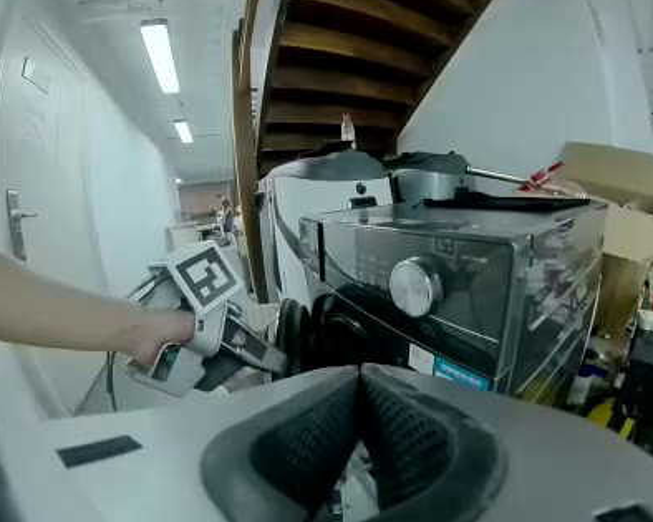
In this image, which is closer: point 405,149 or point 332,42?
point 332,42

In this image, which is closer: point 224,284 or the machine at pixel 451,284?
the machine at pixel 451,284

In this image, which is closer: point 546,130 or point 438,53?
point 546,130

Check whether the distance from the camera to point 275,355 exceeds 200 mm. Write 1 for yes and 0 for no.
1

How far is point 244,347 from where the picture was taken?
about 291 mm

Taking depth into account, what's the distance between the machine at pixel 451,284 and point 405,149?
about 2131 mm

